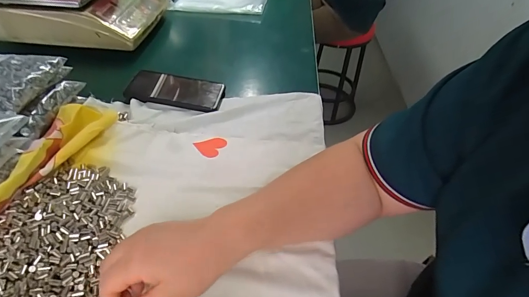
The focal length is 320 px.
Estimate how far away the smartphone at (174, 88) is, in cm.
55.7
